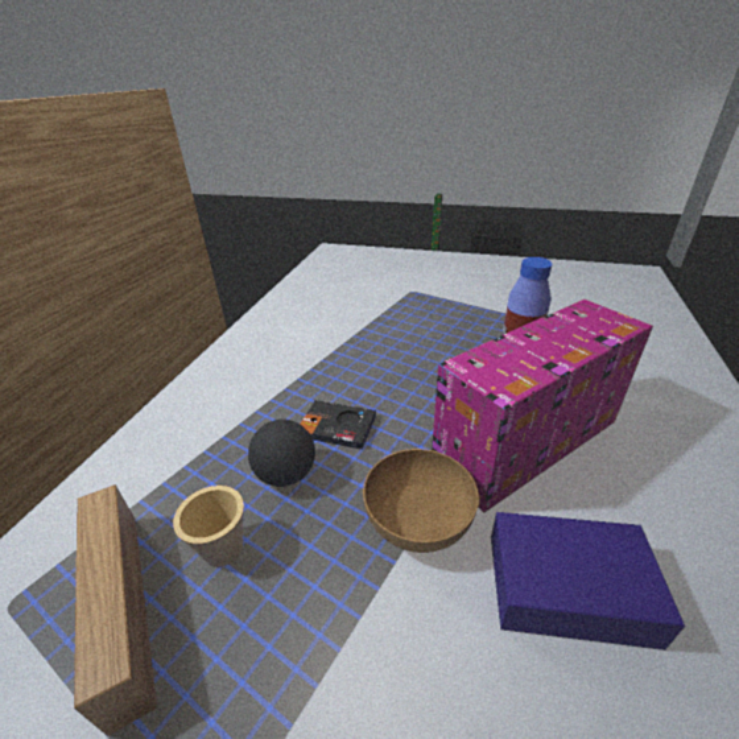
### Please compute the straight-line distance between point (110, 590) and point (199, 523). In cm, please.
7.0

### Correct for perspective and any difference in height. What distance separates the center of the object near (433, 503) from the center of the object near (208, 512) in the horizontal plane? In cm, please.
15.1

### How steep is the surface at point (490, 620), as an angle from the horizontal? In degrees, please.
0

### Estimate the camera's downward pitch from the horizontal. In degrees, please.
35

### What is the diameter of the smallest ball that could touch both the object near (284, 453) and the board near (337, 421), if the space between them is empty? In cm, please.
2.2

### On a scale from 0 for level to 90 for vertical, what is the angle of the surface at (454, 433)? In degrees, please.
90

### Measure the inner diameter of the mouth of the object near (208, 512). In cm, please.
4.0

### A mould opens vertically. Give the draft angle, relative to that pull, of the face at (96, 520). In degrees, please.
90

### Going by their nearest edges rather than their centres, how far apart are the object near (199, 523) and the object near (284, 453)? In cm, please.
3.1

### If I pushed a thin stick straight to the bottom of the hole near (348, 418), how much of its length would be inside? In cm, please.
0.4

